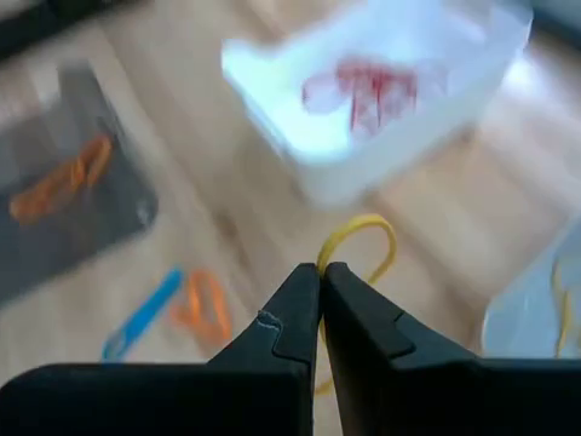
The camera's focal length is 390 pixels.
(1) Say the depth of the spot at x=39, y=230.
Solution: That's 342 mm.
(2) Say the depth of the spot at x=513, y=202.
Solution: That's 293 mm.
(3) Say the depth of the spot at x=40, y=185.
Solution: That's 367 mm.
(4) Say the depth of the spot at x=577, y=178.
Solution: That's 295 mm.
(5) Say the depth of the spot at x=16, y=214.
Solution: That's 356 mm.
